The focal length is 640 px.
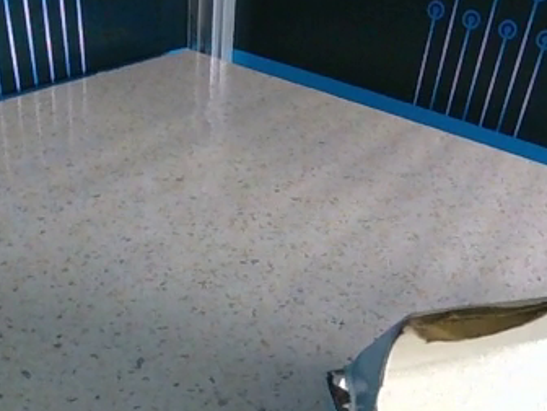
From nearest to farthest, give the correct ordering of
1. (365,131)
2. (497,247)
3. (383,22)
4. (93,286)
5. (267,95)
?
(93,286), (497,247), (365,131), (267,95), (383,22)

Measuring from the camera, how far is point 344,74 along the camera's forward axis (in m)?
0.706

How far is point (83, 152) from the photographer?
1.552 ft

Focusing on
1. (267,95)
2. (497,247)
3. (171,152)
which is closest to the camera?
(497,247)

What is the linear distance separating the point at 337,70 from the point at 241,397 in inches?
19.56

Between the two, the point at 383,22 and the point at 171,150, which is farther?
the point at 383,22

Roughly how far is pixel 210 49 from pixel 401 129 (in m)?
0.268

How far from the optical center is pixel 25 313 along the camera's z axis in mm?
316

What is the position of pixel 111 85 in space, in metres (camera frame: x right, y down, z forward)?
(-0.142, -0.105, 0.596)

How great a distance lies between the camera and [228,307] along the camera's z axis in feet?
1.089

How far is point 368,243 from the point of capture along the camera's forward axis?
40.1 centimetres

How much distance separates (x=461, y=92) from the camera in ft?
2.090

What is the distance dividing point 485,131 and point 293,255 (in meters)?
0.338

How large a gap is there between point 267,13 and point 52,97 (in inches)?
10.95

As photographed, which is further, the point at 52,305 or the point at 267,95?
the point at 267,95

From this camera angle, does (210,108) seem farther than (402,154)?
Yes

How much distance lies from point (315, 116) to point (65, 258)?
0.294m

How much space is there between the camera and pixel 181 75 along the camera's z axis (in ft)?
2.102

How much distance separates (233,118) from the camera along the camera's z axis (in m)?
0.560

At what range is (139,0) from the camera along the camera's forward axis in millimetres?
673

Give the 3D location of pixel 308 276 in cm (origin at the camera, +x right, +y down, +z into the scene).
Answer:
(2.1, 4.1, 36.4)

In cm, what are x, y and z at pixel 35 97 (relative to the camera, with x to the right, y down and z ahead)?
(-19.3, -8.7, 55.3)

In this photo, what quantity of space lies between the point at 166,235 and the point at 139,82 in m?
0.262
